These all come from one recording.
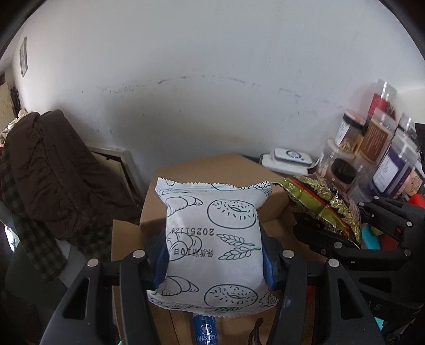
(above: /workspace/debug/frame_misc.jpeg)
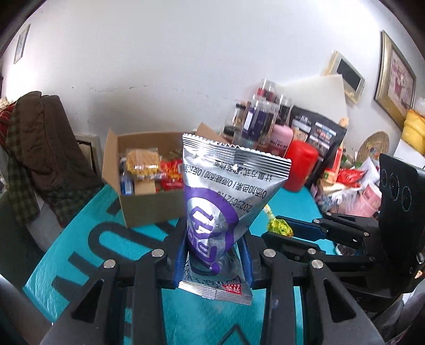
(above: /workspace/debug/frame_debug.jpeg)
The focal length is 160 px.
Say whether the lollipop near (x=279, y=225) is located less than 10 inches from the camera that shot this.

Yes.

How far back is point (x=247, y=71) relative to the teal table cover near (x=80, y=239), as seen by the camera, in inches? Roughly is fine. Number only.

12

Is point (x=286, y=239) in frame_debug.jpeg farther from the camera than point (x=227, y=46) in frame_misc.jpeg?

No.

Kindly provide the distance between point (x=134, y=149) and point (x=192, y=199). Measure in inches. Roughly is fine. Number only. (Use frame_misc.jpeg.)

23

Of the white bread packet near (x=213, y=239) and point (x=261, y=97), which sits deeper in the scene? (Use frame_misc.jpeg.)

point (x=261, y=97)

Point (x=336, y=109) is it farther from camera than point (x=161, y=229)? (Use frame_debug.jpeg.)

Yes.

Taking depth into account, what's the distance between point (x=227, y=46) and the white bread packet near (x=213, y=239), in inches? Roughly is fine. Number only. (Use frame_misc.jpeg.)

15

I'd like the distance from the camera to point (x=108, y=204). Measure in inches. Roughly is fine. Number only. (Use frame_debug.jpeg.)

12

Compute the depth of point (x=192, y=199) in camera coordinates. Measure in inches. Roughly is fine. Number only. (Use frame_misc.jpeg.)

4

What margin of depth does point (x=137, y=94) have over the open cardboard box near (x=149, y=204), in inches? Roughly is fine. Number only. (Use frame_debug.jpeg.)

13

